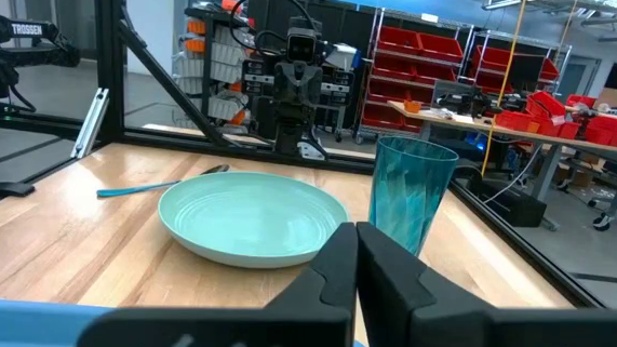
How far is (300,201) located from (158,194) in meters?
0.21

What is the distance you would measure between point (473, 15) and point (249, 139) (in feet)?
15.49

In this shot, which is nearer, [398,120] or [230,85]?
[230,85]

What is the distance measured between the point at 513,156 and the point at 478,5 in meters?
2.21

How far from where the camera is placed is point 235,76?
235.4 cm

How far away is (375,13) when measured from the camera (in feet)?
12.66

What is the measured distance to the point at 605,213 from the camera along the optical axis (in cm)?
295.3

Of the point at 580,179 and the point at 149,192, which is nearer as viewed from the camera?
the point at 149,192

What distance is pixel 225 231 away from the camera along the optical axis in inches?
17.66

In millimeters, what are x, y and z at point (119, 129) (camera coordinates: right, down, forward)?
(-375, -88, 701)

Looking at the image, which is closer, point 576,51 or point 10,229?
point 10,229

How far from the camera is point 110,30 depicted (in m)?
0.63

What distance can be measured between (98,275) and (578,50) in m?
6.21

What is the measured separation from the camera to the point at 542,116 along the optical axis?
2.43 metres

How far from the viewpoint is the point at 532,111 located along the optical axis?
250.4 centimetres

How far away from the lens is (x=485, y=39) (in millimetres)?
3813

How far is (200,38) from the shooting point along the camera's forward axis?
228.3 centimetres

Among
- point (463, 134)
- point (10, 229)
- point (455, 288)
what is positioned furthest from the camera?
point (463, 134)

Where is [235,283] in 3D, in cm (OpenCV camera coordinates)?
(-7.5, 11.3, 36.0)

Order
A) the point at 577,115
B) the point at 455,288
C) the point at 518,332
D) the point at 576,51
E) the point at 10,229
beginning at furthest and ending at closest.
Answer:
the point at 576,51 → the point at 577,115 → the point at 10,229 → the point at 455,288 → the point at 518,332

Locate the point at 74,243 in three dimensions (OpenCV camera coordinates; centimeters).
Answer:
(-25.3, 7.6, 38.2)

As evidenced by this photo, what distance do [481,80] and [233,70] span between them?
2.82 m

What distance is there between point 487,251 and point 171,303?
43.4 cm
